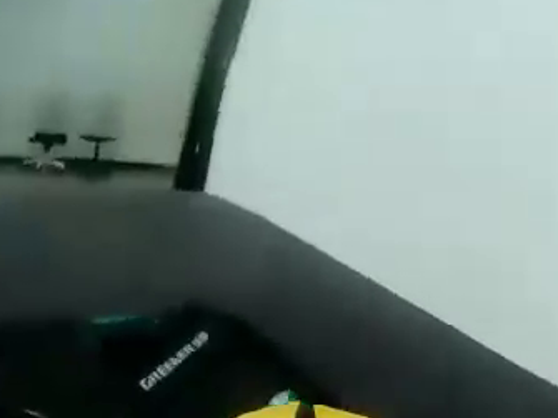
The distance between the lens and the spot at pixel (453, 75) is 33.8 centimeters.
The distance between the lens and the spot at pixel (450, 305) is 33.6 centimeters.
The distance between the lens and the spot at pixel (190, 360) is 15.2 centimeters.
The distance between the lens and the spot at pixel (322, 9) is 48.9 centimeters.
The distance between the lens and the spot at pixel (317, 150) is 49.2 centimeters.
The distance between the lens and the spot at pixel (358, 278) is 40.7 centimeters.
